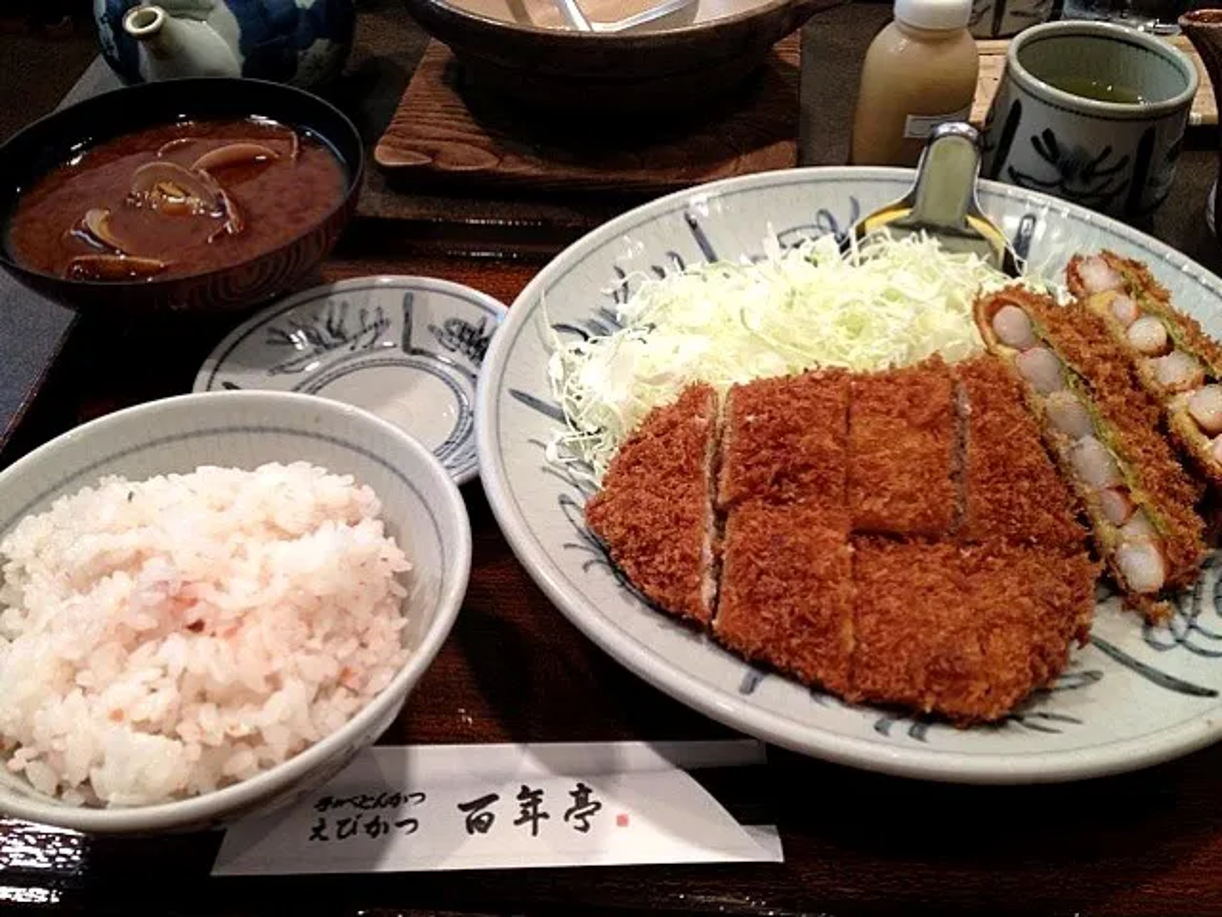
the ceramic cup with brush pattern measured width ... 0.075 m
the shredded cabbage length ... 0.159 m
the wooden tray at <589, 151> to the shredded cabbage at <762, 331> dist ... 0.139 m
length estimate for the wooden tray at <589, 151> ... 0.172 m
